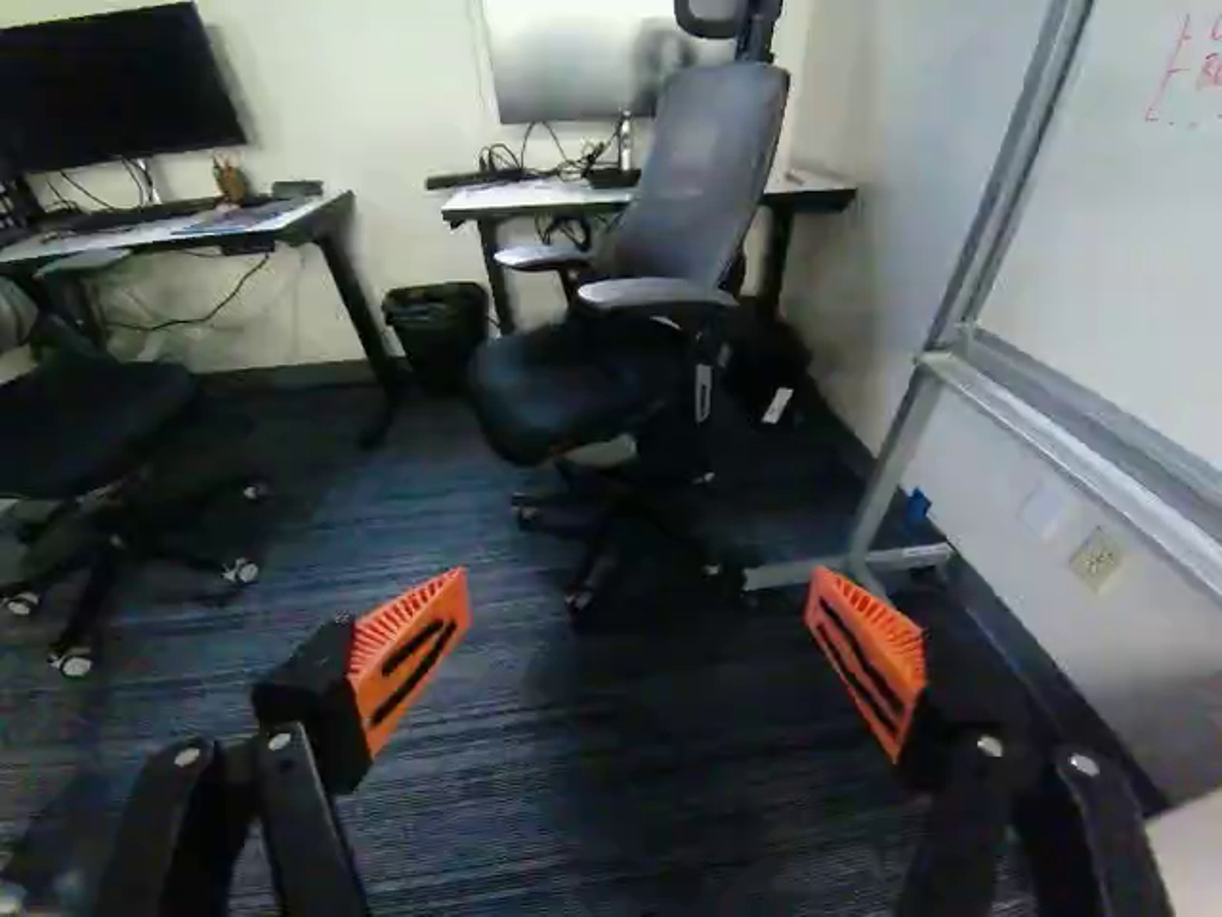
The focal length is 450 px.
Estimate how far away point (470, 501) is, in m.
1.473
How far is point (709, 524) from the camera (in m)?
1.361
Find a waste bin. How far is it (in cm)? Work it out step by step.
Pixel: (440, 319)
Opposite edges: (435, 285), (435, 390)
Size in pixels = 390 − 285 = 105 px
Physical size ≈ 42.3 cm
Distance = focal length × physical size ÷ size in pixels = 450 × 42.3 ÷ 105 = 181.3 cm
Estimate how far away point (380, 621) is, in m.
0.142
